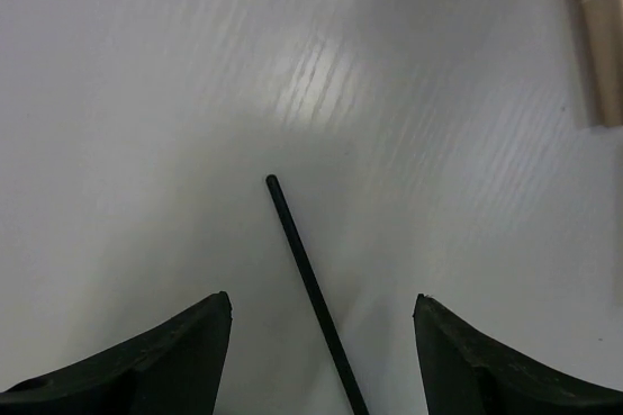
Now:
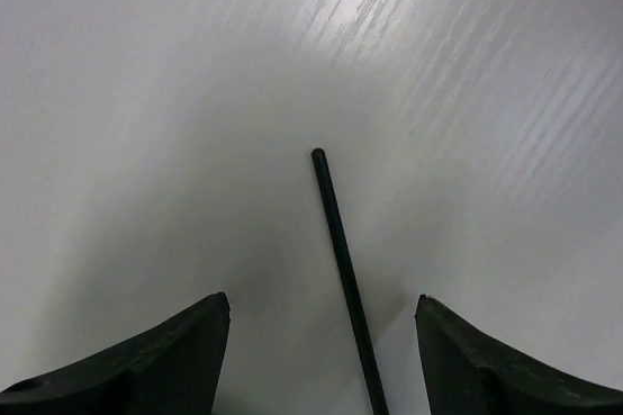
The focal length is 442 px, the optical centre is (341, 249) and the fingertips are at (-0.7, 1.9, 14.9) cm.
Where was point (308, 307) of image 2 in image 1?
[283, 319]
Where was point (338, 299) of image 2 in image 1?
[307, 309]
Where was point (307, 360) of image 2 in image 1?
[288, 369]
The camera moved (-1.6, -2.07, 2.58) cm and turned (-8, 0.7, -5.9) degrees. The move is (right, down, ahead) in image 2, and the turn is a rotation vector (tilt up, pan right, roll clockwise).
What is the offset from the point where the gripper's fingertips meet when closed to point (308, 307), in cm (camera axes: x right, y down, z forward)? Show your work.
Same point in image 1: (283, 319)
Lens distortion: small
Without the rotation = (283, 319) rotated by (8, -0.7, 5.9) degrees = (275, 250)
Shift in y = 250 − 307 = -57 px
Pixels from centre = 250 − 249 = 1 px
Depth = (focal length × move down − pixels from centre × move ahead) ÷ shift = (442 × (-2.07) − 1 × 2.58) ÷ (-57) = (-914.94 − 2.58) ÷ (-57) = -917.52 ÷ (-57) = 16.1 cm
Right of the camera = (x − centre x) × depth ÷ focal length = (308 − 341) × 16.1 ÷ 442 = -1.2 cm
Down from the camera = (y − centre y) × depth ÷ focal length = (307 − 249) × 16.1 ÷ 442 = 2.1 cm
From the fingertips = (right, down, depth) − fingertips = (-1.2, 2.1, 16.1) − (-0.7, 1.9, 14.9) = (-0.5, 0.2, 1.2) cm
Between the fingers? maybe
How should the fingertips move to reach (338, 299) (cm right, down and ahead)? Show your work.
Same point in image 1: (307, 309)
Lens distortion: small
Without the rotation = (307, 309) rotated by (8, -0.7, 5.9) degrees = (299, 243)
Shift in y = 243 − 299 = -56 px
Pixels from centre = 243 − 249 = -6 px
Depth = (focal length × move down − pixels from centre × move ahead) ÷ shift = (442 × (-2.07) − (-6) × 2.58) ÷ (-56) = (-914.94 − (-15.48)) ÷ (-56) = -899.46 ÷ (-56) = 16.1 cm
Right of the camera = (x − centre x) × depth ÷ focal length = (338 − 341) × 16.1 ÷ 442 = -0.1 cm
Down from the camera = (y − centre y) × depth ÷ focal length = (299 − 249) × 16.1 ÷ 442 = 1.8 cm
From the fingertips = (right, down, depth) − fingertips = (-0.1, 1.8, 16.1) − (-0.7, 1.9, 14.9) = (0.6, -0.1, 1.2) cm
Between the fingers? maybe
